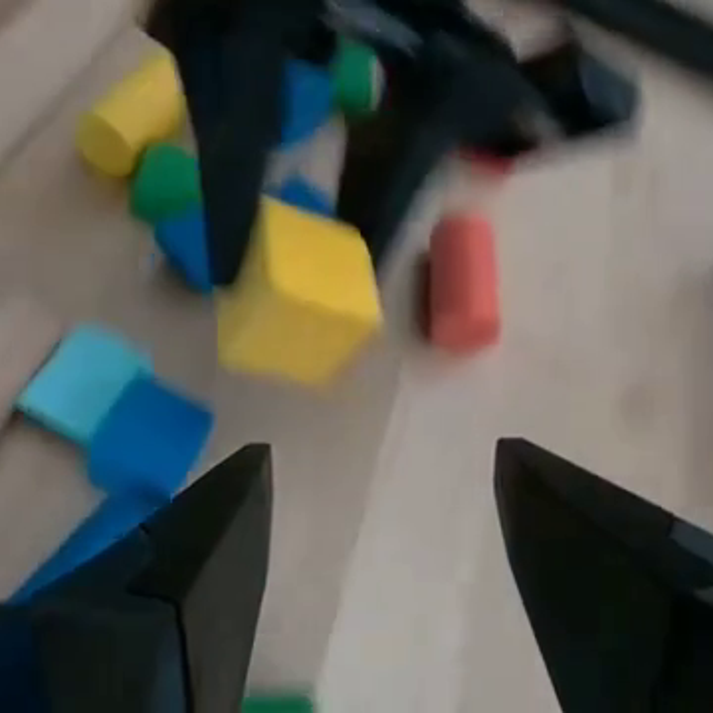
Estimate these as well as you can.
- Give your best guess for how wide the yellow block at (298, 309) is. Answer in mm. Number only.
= 35
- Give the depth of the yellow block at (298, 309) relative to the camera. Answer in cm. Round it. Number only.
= 15
